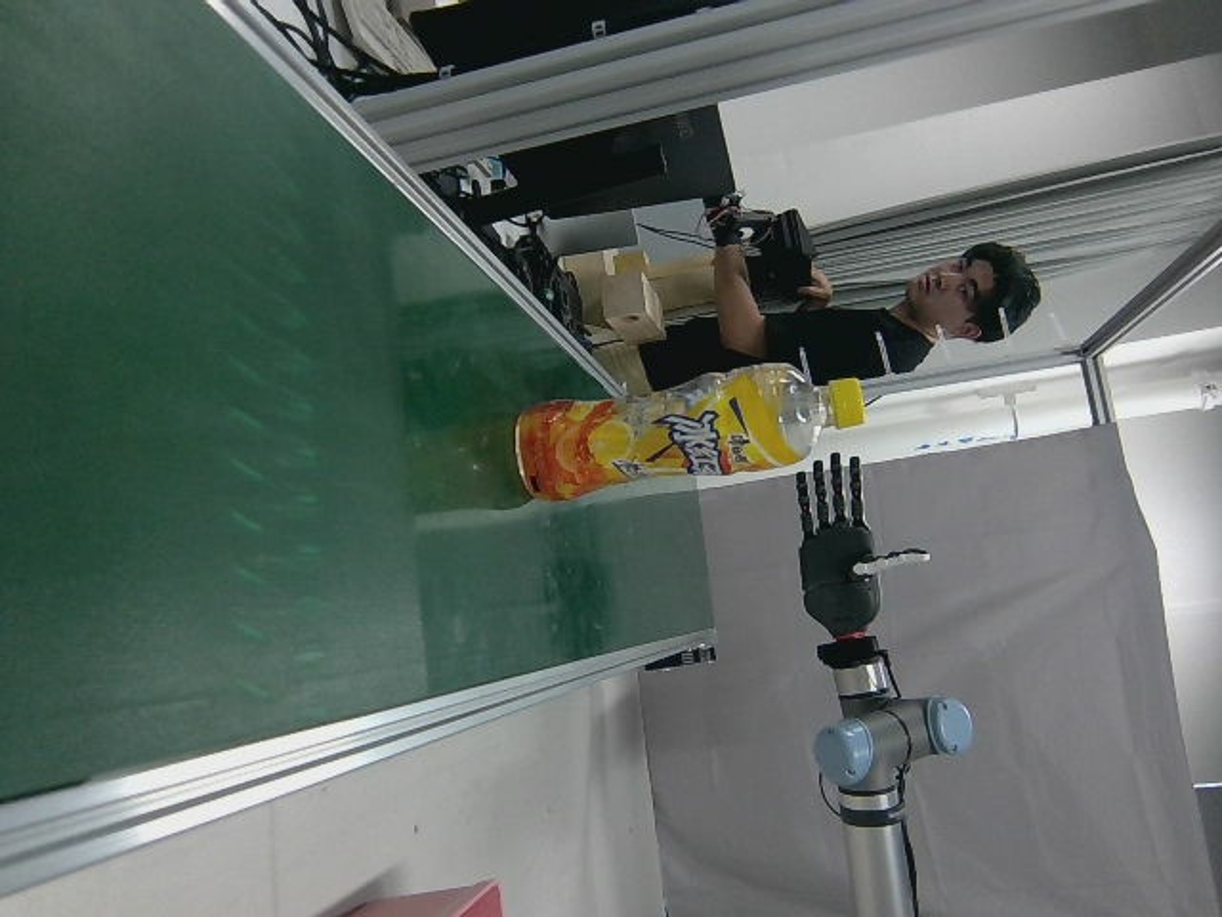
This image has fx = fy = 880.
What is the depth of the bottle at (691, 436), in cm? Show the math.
Physical size ≈ 5.6 cm
Edges: (682, 385), (697, 471)
Apparent size = √((697 − 682)² + (471 − 385)²) = 87 px
Depth = focal length × physical size / apparent size = 880 × 5.6 / 87 = 56.6 cm
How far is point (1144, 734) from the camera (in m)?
1.469
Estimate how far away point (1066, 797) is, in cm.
147.9
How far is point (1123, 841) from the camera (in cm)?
145.1
